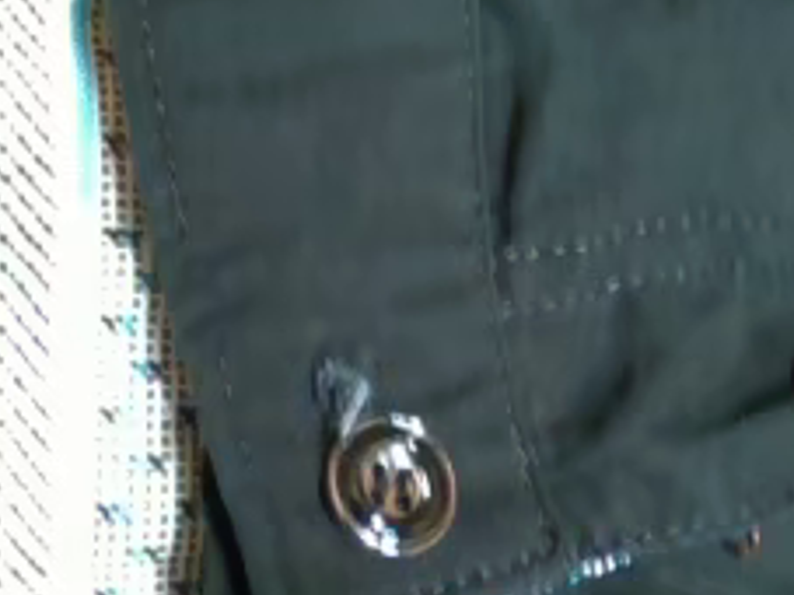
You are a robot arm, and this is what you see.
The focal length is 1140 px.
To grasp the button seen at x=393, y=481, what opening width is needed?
The real width of the button seen at x=393, y=481 is roughly 0.6 inches.
